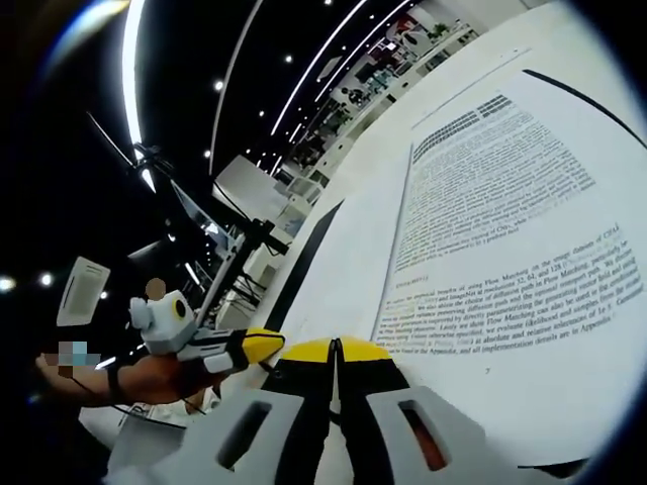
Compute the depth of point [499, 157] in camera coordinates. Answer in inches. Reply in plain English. 3.7 inches, roughly.
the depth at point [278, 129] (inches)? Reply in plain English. It's about 195.4 inches away.
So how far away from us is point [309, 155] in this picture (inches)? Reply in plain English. Depth: 192.0 inches.
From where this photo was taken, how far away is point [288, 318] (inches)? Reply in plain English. 10.3 inches.
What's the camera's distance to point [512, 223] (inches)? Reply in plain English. Depth: 2.8 inches.
